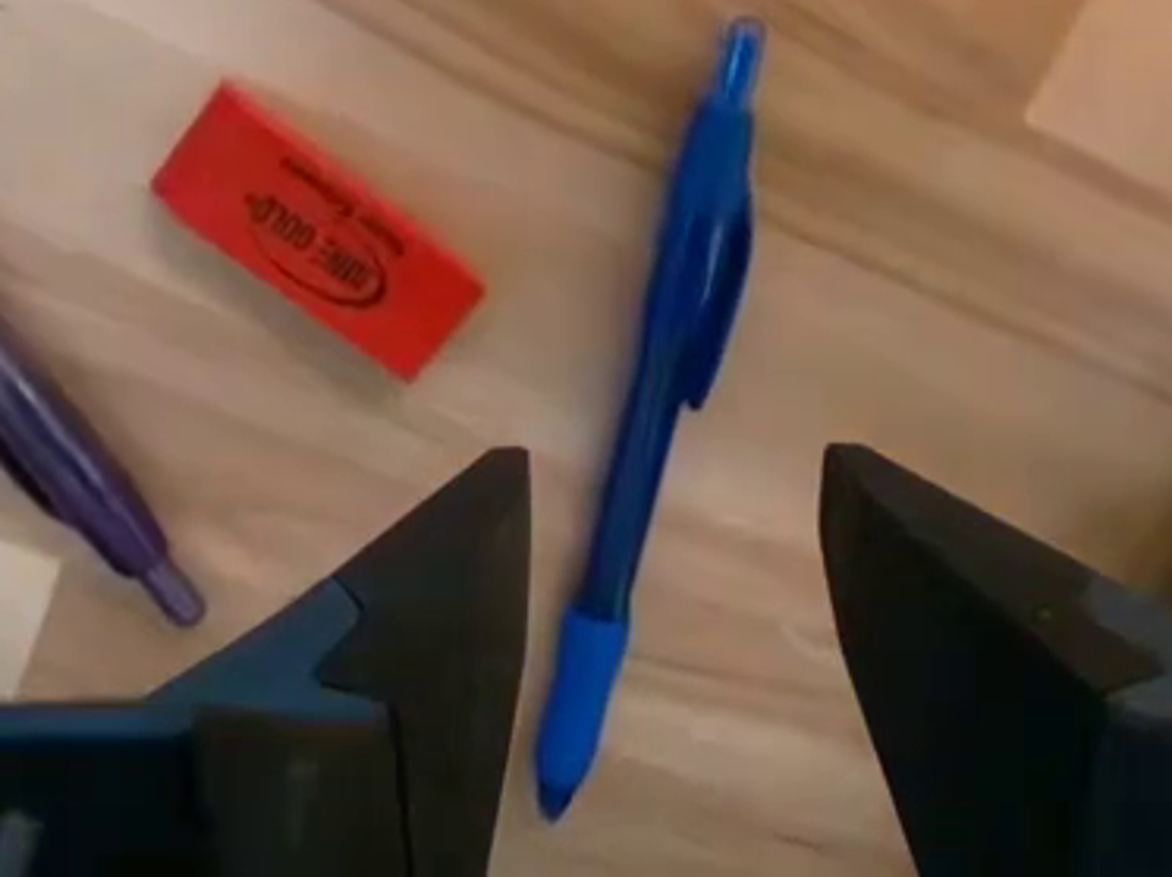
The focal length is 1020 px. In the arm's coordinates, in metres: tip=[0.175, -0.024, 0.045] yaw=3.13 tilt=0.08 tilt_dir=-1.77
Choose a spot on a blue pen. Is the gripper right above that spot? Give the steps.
Blue pen: at (708, 215)
Going straight down, the gripper lands at: (653, 334)
Offset right in the picture ≈ 0.008 m
Offset up in the picture ≈ 0.019 m
Picture right, in the arm's axes = (cos(yaw), sin(yaw)) = (cos(3.13), sin(3.13)) = (-1.000, 0.012)
Picture up, in the arm's axes = (-sin(yaw), cos(yaw)) = (-0.012, -1.000)
Move = offset right × picture right + offset up × picture up = 0.008 × (-1.000, 0.012) + 0.019 × (-0.012, -1.000) = (-0.008, -0.019) m
Target = tip + move = (0.175, -0.024) + (-0.008, -0.019) = (0.167, -0.043) m
Length of the move = √((-0.008)² + (-0.019)²) = 0.021 m
Lined up (within 0.02 m)? 0.021 ≥ 0.02, so no
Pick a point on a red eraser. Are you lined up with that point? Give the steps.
Red eraser: at (246, 183)
Going straight down, the gripper lands at: (653, 334)
Offset right in the picture ≈ -0.061 m
Offset up in the picture ≈ 0.024 m
Picture right, in the arm's axes = (cos(yaw), sin(yaw)) = (cos(3.13), sin(3.13)) = (-1.000, 0.012)
Picture up, in the arm's axes = (-sin(yaw), cos(yaw)) = (-0.012, -1.000)
Move = offset right × picture right + offset up × picture up = -0.061 × (-1.000, 0.012) + 0.024 × (-0.012, -1.000) = (0.061, -0.025) m
Target = tip + move = (0.175, -0.024) + (0.061, -0.025) = (0.236, -0.049) m
Length of the move = √(0.061² + (-0.025)²) = 0.066 m
Lined up (within 0.02 m)? 0.066 ≥ 0.02, so no
